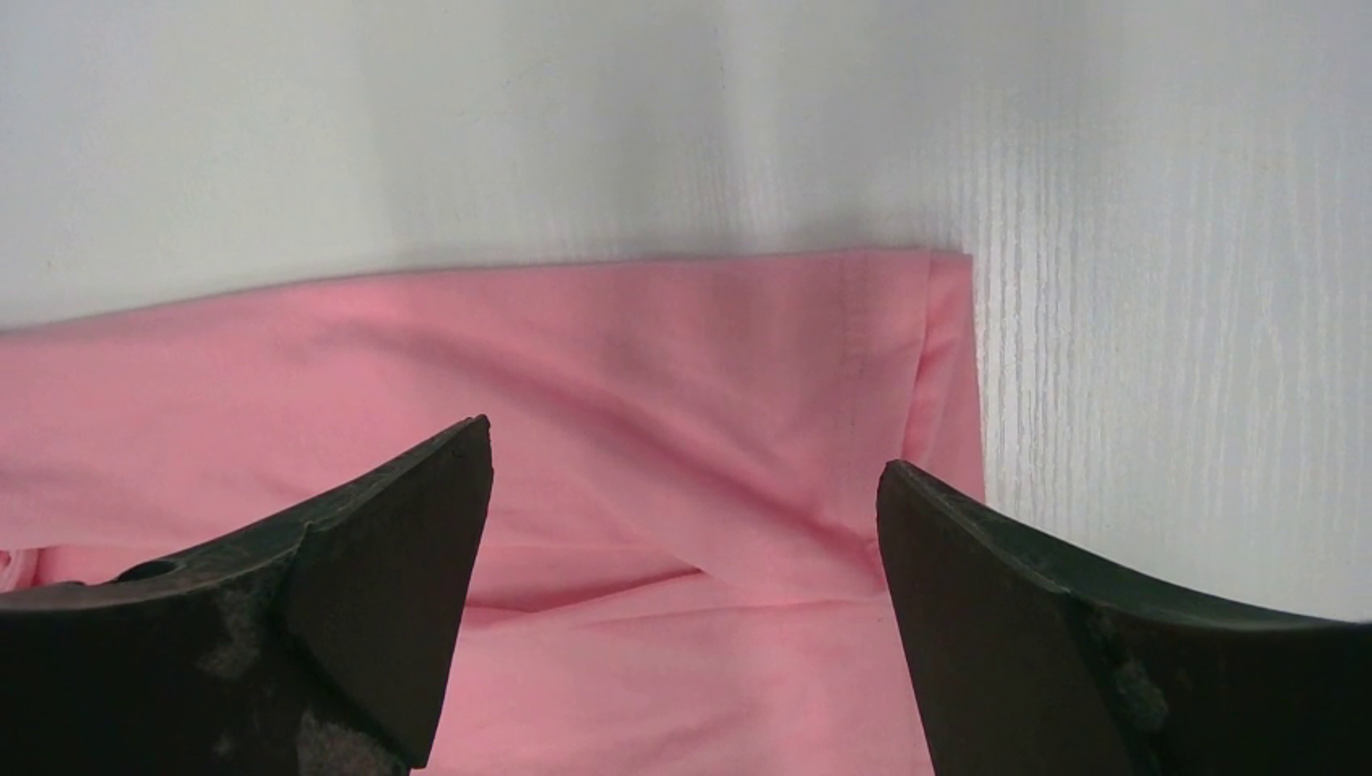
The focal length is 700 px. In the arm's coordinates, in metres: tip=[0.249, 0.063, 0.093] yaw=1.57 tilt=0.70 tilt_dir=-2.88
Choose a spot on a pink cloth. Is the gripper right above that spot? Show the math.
Pink cloth: at (702, 392)
Where the gripper would land: (733, 392)
Error right in the picture ≈ -0.010 m
Error up in the picture ≈ 0.000 m
Picture right, in the arm's axes = (cos(yaw), sin(yaw)) = (cos(1.57), sin(1.57)) = (0.001, 1.000)
Picture up, in the arm's axes = (-sin(yaw), cos(yaw)) = (-1.000, 0.001)
Move = error right × picture right + error up × picture up = -0.010 × (0.001, 1.000) + 0.000 × (-1.000, 0.001) = (0.000, -0.010) m
Target = tip + move = (0.249, 0.063) + (0.000, -0.010) = (0.249, 0.053) m
Length of the move = √(0.000² + (-0.010)²) = 0.010 m
Lined up (within 0.02 m)? 0.010 < 0.02, so yes
